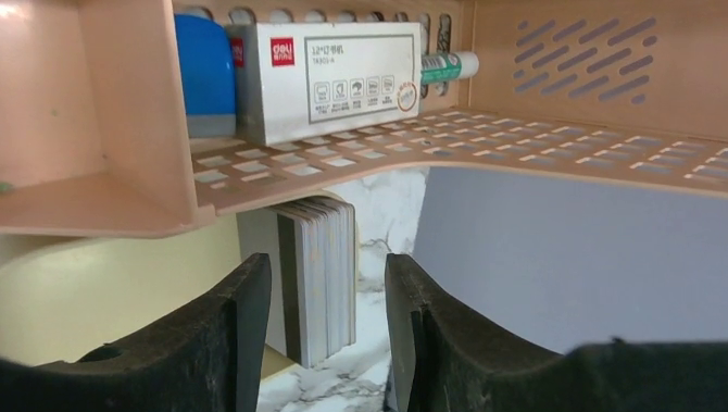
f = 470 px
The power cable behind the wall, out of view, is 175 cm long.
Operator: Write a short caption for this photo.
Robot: Gripper below a perforated tan shelf
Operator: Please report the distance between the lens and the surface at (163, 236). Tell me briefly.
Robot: The camera is 0.143 meters from the surface at (163, 236).
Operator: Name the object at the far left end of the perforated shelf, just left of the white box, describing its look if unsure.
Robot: It is a blue plastic object with rounded corners.
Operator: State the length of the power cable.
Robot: 175 cm
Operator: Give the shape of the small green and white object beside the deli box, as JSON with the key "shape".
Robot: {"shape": "cylinder"}
